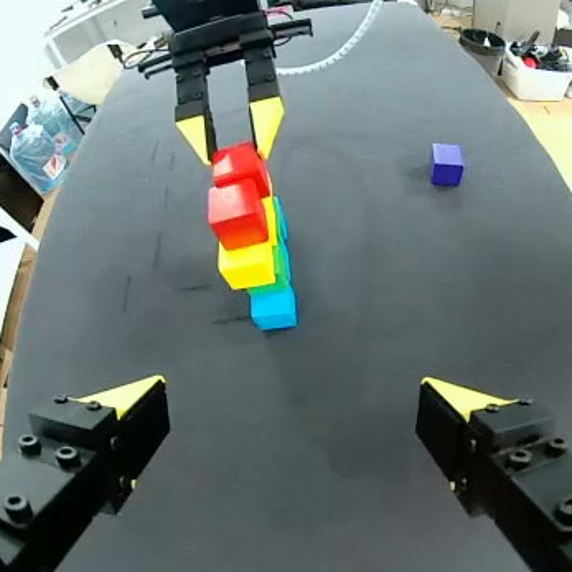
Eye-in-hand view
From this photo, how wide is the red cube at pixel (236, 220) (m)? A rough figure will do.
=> 0.03
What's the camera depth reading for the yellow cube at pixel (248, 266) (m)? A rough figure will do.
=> 0.21
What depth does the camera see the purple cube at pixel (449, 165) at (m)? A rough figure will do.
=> 0.30
